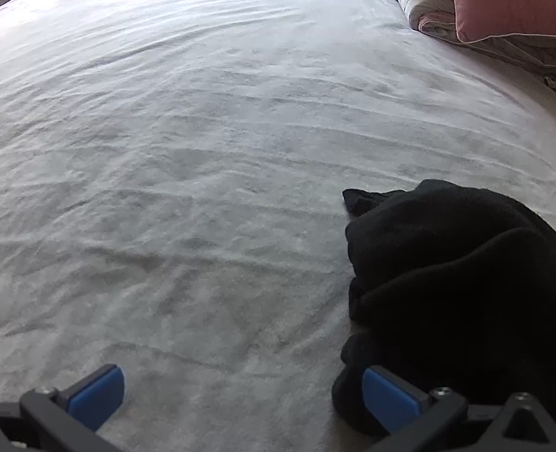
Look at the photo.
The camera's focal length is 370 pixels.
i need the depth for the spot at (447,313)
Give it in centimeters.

15.3 cm

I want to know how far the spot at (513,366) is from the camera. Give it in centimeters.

13.4 cm

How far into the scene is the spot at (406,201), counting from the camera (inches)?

7.1 in

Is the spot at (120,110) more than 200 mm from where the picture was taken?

yep

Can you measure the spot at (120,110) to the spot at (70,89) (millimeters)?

114 mm

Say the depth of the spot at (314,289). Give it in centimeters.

21.3 cm

